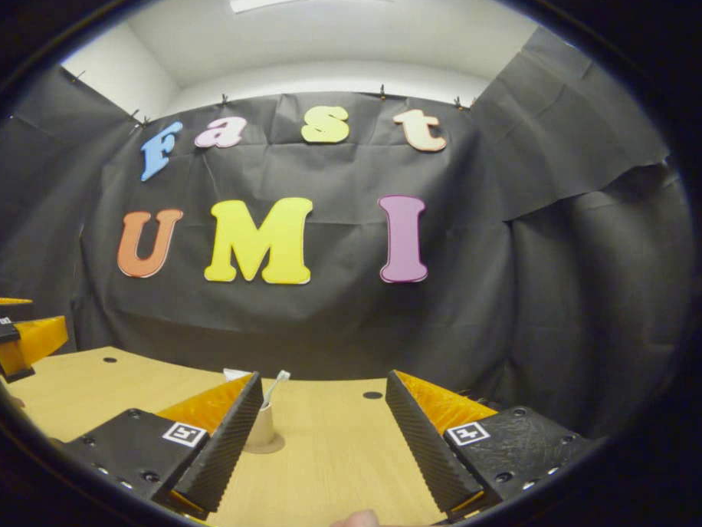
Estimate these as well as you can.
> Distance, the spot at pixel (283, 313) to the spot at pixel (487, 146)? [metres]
Straight line: 1.123 metres.
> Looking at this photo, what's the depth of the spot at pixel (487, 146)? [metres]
I'd estimate 0.855 metres.
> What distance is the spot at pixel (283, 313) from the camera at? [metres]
0.677 metres, roughly.
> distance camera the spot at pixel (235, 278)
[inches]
Around 27.4 inches.
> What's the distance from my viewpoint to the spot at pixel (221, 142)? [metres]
Around 0.834 metres.
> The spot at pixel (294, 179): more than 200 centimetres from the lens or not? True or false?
false
